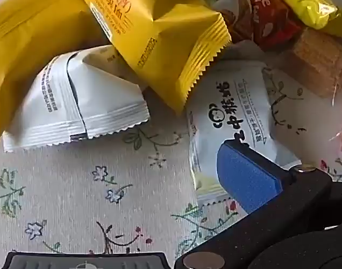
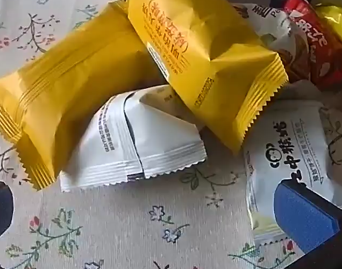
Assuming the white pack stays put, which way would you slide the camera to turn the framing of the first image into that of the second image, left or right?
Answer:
left
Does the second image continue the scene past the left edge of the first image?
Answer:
yes
